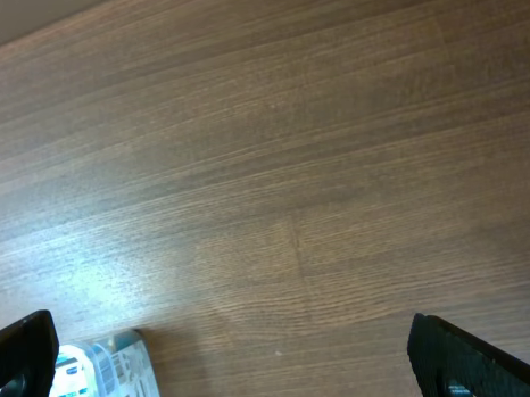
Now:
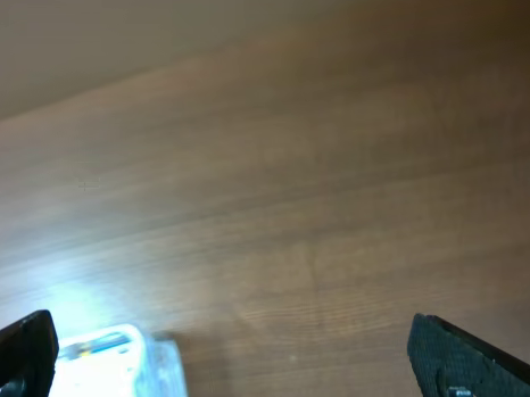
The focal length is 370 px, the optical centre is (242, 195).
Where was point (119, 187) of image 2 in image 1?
[66, 160]
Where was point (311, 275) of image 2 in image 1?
[295, 259]
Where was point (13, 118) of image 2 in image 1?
out of view
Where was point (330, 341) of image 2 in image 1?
[319, 334]
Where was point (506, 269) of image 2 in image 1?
[528, 244]
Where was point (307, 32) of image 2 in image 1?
out of view
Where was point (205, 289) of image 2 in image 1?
[174, 279]
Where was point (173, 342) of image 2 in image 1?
[141, 343]
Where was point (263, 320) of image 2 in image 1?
[242, 312]
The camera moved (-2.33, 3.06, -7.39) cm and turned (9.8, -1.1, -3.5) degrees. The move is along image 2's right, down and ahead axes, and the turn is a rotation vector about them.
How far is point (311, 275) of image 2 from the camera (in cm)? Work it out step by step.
Same point in image 1: (295, 259)
Lens distortion: small
Without the rotation = (295, 259) rotated by (-9.8, 1.1, 3.5) degrees = (299, 331)
Parallax in y = 331 - 275 = 56 px
Pixels from centre = 331 - 195 = 136 px
Depth = (focal length × move down - pixels from centre × move ahead) / parallax = (370 × 3.06 - 136 × (-7.39)) / 56 = (1132.2 - (-1005.04)) / 56 = 2137.24 / 56 = 38.2 cm
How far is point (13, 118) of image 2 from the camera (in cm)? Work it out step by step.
Same point in image 1: out of view, so can't triangulate
Depth ≈ 55.6 cm
